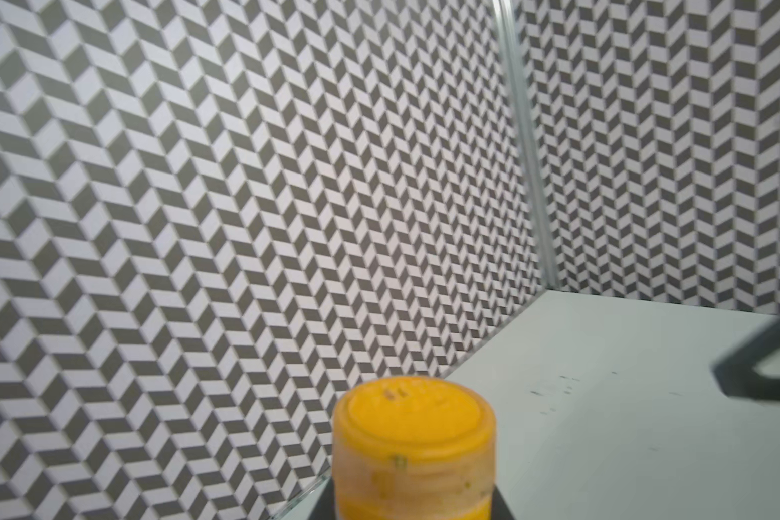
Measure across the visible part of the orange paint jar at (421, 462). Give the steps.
Real span ≈ 3.0 cm
Opposite edges: (332, 462), (495, 462)
Span in the image = 495 − 332 = 163 px
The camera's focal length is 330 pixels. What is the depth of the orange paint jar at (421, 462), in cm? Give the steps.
Distance = focal length × real span ÷ span in the image = 330 × 3.0 ÷ 163 = 6.1 cm
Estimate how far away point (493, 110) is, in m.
0.657
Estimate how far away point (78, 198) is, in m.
0.344
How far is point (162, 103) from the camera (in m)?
0.375
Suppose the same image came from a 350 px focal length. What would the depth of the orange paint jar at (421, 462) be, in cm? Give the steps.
Distance = focal length × real span ÷ span in the image = 350 × 3.0 ÷ 163 = 6.4 cm
